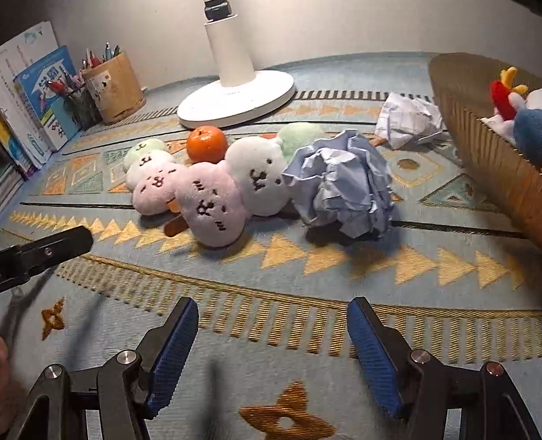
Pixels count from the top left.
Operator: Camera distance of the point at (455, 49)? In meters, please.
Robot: 0.268
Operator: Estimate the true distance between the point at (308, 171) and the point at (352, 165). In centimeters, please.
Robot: 2.5
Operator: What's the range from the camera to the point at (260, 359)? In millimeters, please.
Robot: 126
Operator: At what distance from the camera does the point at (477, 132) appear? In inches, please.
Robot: 4.1
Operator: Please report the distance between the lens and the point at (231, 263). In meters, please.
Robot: 0.171
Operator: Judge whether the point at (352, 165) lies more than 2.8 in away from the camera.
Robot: yes
